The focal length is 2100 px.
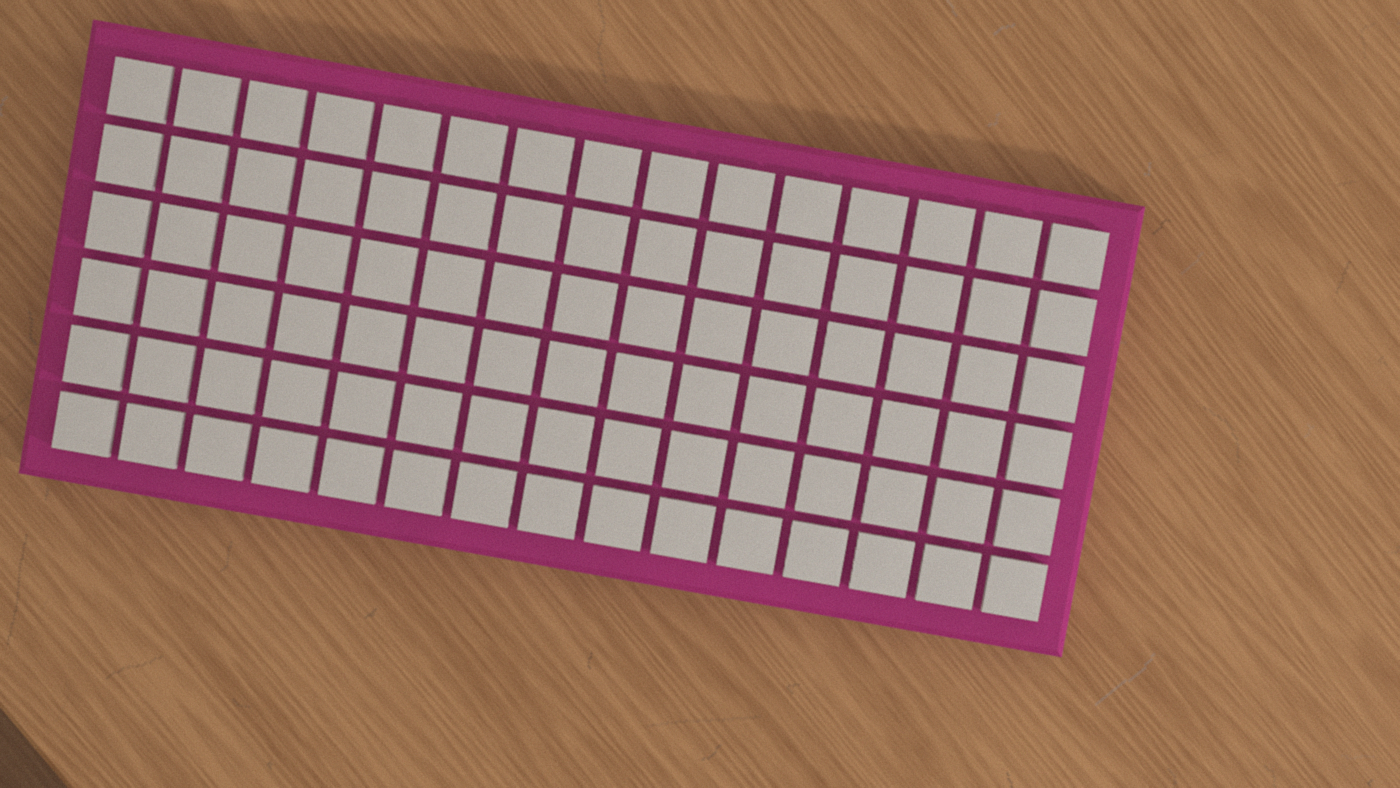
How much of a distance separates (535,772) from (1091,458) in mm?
184

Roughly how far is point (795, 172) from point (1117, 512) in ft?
0.446

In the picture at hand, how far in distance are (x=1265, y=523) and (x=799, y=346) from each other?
0.480 feet

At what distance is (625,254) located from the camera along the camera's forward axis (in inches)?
23.32

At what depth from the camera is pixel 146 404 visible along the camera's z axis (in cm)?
59.4

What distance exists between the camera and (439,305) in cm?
59.0

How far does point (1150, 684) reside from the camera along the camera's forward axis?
2.006 feet

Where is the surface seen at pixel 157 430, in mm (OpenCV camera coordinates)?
(-153, 10, 591)

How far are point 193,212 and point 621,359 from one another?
12.7 centimetres

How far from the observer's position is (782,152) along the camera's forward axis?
0.591 m

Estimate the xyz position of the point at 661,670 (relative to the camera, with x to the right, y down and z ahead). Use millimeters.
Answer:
(-11, 80, 611)

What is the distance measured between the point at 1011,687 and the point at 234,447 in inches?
9.18

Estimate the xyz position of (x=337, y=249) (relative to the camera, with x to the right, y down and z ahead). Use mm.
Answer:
(-102, -40, 589)

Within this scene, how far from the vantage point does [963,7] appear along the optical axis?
60.3 centimetres

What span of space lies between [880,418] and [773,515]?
4.1 centimetres

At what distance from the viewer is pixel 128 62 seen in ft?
1.926

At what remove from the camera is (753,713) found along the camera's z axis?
0.612m

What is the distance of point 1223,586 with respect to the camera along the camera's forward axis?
0.610 meters
